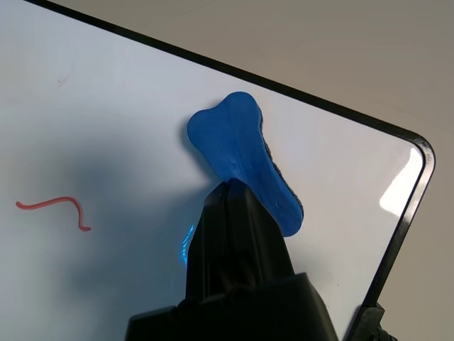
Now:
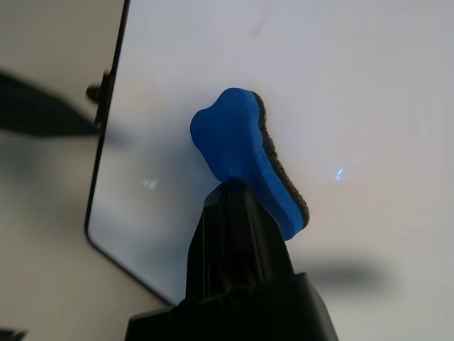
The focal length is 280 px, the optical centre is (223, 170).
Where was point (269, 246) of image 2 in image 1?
on the gripper
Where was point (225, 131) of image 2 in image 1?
moved
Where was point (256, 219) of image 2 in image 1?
on the gripper
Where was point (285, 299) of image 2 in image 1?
on the gripper
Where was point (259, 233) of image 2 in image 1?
on the gripper
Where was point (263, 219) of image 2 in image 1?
on the gripper
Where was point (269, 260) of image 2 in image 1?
on the gripper
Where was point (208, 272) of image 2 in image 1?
on the gripper
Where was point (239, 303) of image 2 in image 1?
on the gripper
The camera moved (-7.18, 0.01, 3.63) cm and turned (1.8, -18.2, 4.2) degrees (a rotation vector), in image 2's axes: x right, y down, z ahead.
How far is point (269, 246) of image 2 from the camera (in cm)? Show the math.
Same point in image 1: it moves with the camera, so can't triangulate
Depth by eye ~ 8.7 cm
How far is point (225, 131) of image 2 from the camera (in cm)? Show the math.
Same point in image 1: it moved, so can't triangulate
Depth by eye ~ 13.1 cm
